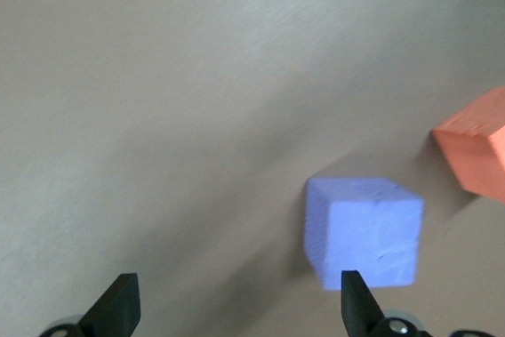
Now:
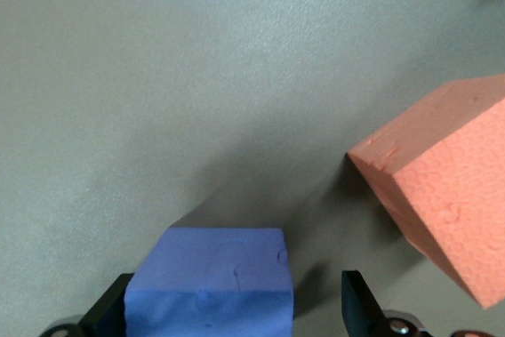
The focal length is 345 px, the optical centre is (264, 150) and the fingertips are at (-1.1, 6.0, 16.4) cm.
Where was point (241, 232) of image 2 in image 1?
[361, 179]
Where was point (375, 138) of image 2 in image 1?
[454, 120]
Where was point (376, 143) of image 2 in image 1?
[458, 123]
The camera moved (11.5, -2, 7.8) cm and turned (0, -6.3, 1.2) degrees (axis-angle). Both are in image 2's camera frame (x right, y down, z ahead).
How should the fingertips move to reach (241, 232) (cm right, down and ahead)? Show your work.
Same point in image 1: (361, 179)
Lens distortion: small
Without the rotation = (361, 179) rotated by (0, 6.3, -1.2) degrees = (404, 178)
Parallax in x = 404 - 241 = 163 px
Pixels from centre = 404 - 264 = 140 px
Depth = (focal length * move right - pixels from centre * move ahead) / parallax = (345 * 11.5 - 140 * 7.8) / 163 = (3967.5 - 1092) / 163 = 2875.5 / 163 = 17.6 cm
Right of the camera = (x - centre x) * depth / focal length = (241 - 264) * 17.6 / 345 = -1.2 cm
Down from the camera = (y - centre y) * depth / focal length = (232 - 150) * 17.6 / 345 = 4.2 cm
From the fingertips = (right, down, depth) - fingertips = (-1.2, 4.2, 17.6) - (-1.1, 6.0, 16.4) = (-0.1, -1.8, 1.2) cm
Between the fingers? no
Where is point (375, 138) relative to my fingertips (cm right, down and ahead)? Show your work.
Same point in image 1: (454, 120)
Lens distortion: small
Without the rotation = (454, 120) rotated by (0, 6.3, -1.2) degrees = (506, 113)
Parallax in x = 506 - 375 = 131 px
Pixels from centre = 506 - 264 = 242 px
Depth = (focal length * move right - pixels from centre * move ahead) / parallax = (345 * 11.5 - 242 * 7.8) / 131 = (3967.5 - 1887.6) / 131 = 2079.9 / 131 = 15.9 cm
Right of the camera = (x - centre x) * depth / focal length = (375 - 264) * 15.9 / 345 = 5.1 cm
Down from the camera = (y - centre y) * depth / focal length = (138 - 150) * 15.9 / 345 = -0.6 cm
From the fingertips = (right, down, depth) - fingertips = (5.1, -0.6, 15.9) - (-1.1, 6.0, 16.4) = (6.2, -6.6, -0.5) cm
Between the fingers? no
